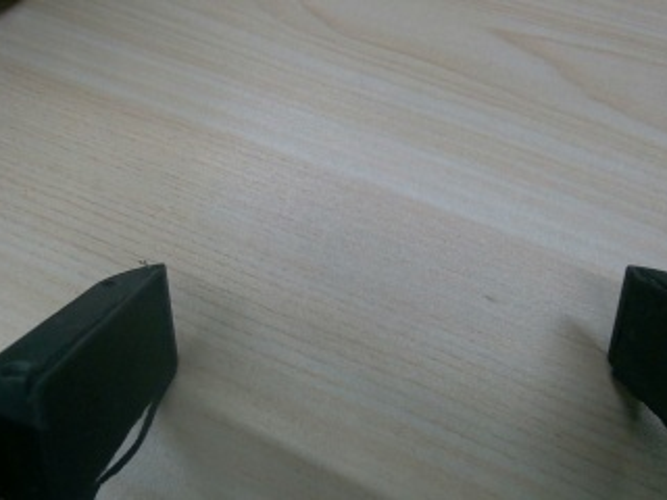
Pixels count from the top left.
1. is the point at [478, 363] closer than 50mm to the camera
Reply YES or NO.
NO.
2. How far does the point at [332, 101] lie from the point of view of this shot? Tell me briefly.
About 132mm from the camera.
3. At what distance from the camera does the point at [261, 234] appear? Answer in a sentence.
That's 113mm.
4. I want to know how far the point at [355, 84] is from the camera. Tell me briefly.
About 135mm.
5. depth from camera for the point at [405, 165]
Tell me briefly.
Somewhere near 122mm.
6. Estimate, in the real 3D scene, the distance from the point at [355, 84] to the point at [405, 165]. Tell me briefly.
Best guess: 33mm.
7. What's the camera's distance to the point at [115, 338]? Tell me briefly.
Maybe 67mm.
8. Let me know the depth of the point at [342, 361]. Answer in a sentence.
It's roughly 99mm from the lens.
